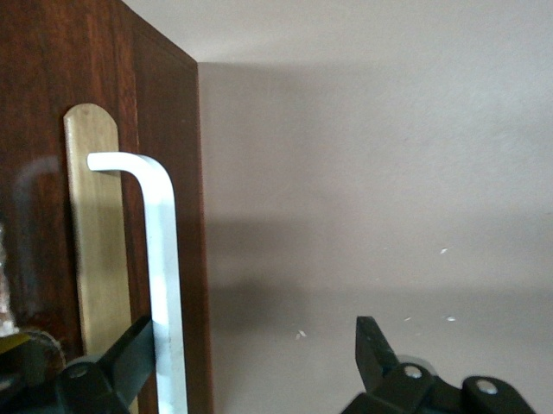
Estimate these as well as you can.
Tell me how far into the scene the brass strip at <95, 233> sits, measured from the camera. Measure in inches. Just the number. 5.7
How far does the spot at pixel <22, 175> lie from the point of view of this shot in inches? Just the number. 4.6
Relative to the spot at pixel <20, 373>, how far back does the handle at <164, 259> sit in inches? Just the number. 1.1
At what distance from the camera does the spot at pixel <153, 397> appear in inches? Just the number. 6.3
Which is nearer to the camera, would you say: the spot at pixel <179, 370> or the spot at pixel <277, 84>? spot at pixel <179, 370>
